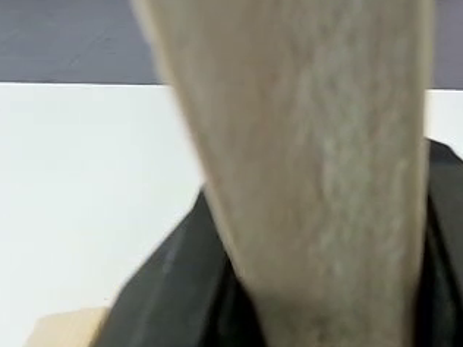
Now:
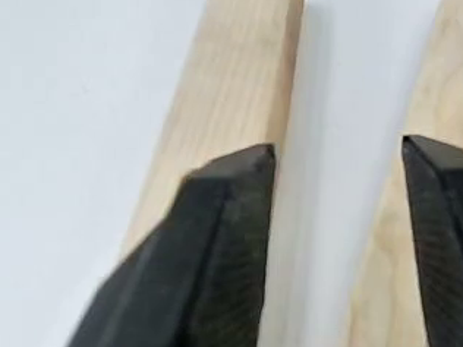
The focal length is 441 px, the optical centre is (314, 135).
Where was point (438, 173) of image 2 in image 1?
on the gripper
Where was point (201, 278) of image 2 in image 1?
on the gripper
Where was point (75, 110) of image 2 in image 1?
out of view
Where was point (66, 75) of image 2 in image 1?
out of view
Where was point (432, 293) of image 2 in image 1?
on the gripper
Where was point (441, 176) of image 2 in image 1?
on the gripper
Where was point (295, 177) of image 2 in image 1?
out of view
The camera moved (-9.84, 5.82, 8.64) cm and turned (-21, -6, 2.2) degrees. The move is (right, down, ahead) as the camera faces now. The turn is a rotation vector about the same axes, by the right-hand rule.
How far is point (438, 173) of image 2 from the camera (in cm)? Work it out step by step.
In image 1: it moves with the camera, so can't triangulate
Depth by eye ≈ 7.3 cm
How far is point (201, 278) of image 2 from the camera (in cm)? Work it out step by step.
In image 1: it moves with the camera, so can't triangulate
Depth by eye ≈ 5.9 cm
